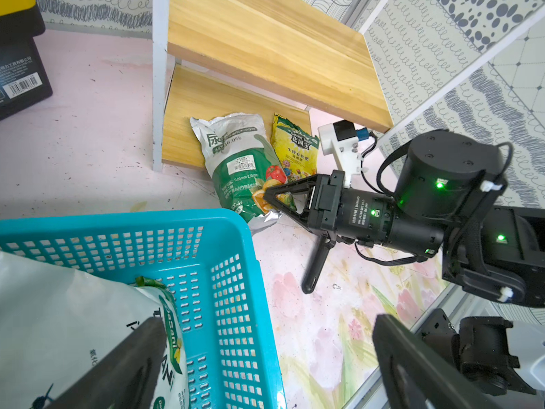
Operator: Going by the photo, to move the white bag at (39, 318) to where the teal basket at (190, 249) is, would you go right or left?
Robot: Right
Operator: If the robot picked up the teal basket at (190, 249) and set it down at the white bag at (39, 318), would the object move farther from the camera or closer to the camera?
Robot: Closer
